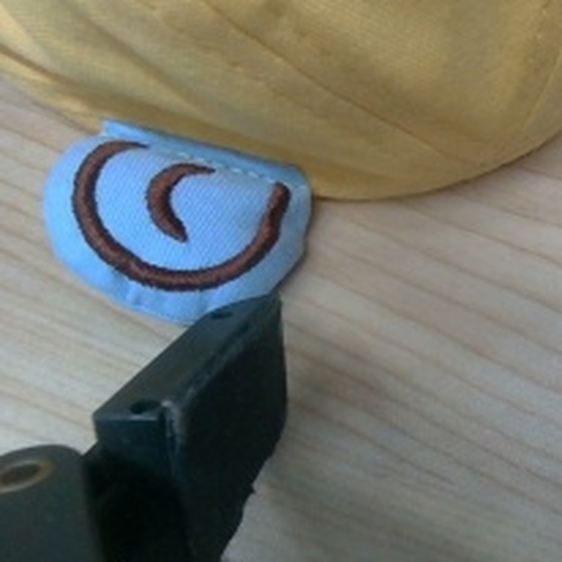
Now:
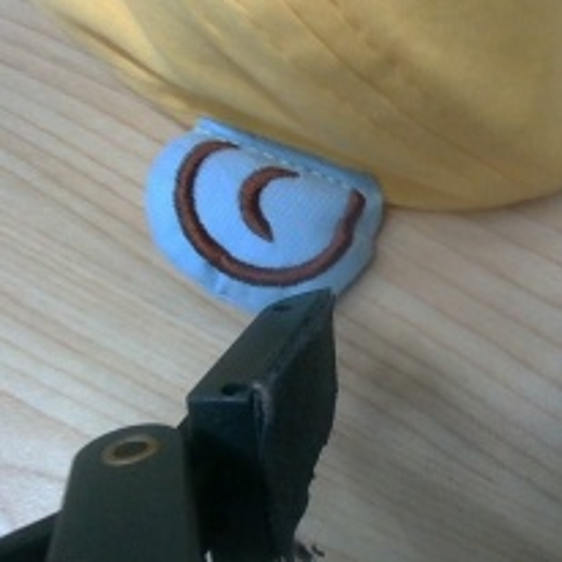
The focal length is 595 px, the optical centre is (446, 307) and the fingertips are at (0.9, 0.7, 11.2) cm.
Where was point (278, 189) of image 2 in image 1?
[191, 186]
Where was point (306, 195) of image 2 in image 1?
[224, 190]
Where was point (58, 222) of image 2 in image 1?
out of view
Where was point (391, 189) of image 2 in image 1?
[318, 179]
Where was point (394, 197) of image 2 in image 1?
[322, 188]
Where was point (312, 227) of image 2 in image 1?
[232, 224]
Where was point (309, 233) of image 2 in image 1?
[228, 230]
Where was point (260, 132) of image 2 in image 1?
[170, 128]
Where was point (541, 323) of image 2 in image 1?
[491, 307]
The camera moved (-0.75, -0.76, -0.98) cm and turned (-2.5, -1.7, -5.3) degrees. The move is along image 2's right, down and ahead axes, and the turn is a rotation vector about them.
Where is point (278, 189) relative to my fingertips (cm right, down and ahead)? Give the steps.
Same point in image 1: (191, 186)
Lens distortion: small
Without the rotation = (191, 186) rotated by (2.5, 1.7, 5.3) degrees = (222, 138)
Parallax in x = 222 - 278 = -56 px
Pixels from centre = 222 - 446 = -224 px
Depth = (focal length · move right - pixels from centre · move ahead) / parallax = (595 · (-0.75) - (-224) · (-0.98)) / (-56) = (-446.25 - 219.52) / (-56) = -665.77 / (-56) = 11.9 cm
Right of the camera = (x - centre x) · depth / focal length = (278 - 446) · 11.9 / 595 = -3.4 cm
Down from the camera = (y - centre y) · depth / focal length = (189 - 307) · 11.9 / 595 = -2.4 cm
Offset = (right, down, depth) - fingertips = (-3.4, -2.4, 11.9) - (0.9, 0.7, 11.2) = (-4.3, -3.1, 0.7) cm
If I closed now, would that point be between the fingertips? no
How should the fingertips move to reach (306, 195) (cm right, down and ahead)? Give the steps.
Same point in image 1: (224, 190)
Lens distortion: small
Without the rotation = (224, 190) rotated by (2.5, 1.7, 5.3) degrees = (255, 145)
Parallax in x = 255 - 306 = -51 px
Pixels from centre = 255 - 446 = -191 px
Depth = (focal length · move right - pixels from centre · move ahead) / parallax = (595 · (-0.75) - (-191) · (-0.98)) / (-51) = (-446.25 - 187.18) / (-51) = -633.43 / (-51) = 12.4 cm
Right of the camera = (x - centre x) · depth / focal length = (306 - 446) · 12.4 / 595 = -2.9 cm
Down from the camera = (y - centre y) · depth / focal length = (195 - 307) · 12.4 / 595 = -2.3 cm
Offset = (right, down, depth) - fingertips = (-2.9, -2.3, 12.4) - (0.9, 0.7, 11.2) = (-3.8, -3.0, 1.2) cm
If I closed now, would that point be between the fingertips? no
